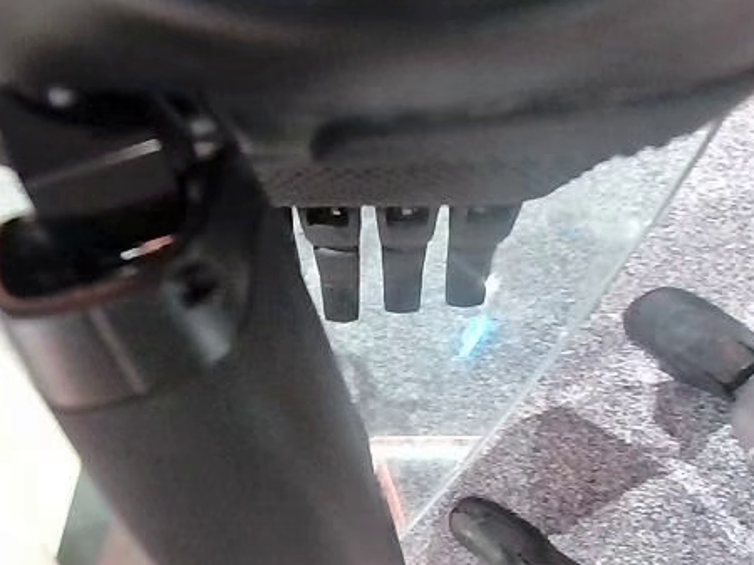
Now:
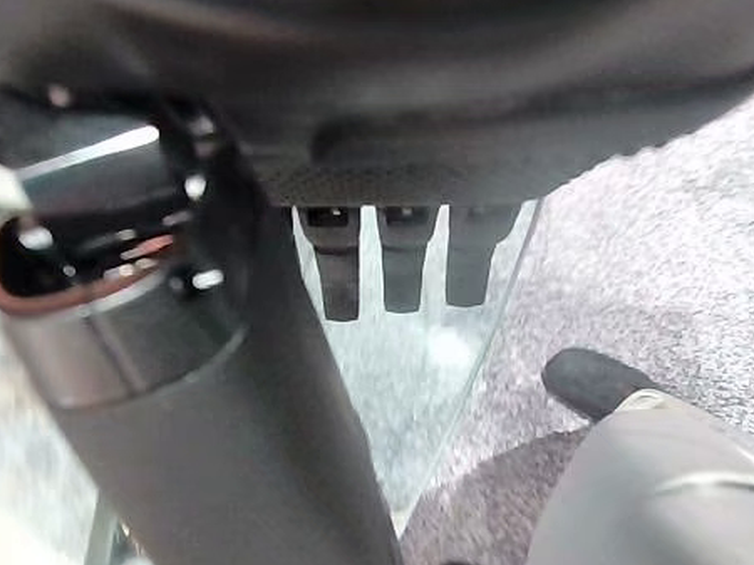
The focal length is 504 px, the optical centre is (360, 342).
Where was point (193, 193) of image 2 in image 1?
moved
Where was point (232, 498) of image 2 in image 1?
on the gripper
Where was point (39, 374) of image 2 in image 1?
on the gripper
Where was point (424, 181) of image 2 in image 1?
on the gripper
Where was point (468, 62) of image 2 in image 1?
on the gripper
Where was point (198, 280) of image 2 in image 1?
moved
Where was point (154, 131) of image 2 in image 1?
moved
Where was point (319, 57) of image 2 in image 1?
on the gripper
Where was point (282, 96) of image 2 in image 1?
on the gripper
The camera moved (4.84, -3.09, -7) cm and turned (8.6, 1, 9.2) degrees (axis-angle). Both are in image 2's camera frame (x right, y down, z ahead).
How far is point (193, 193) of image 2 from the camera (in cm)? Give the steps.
Match in image 1: it moved, so can't triangulate
Estimated depth ≈ 5.7 cm
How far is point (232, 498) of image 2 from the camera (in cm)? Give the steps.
Match in image 1: it moves with the camera, so can't triangulate
Estimated depth ≈ 7.1 cm
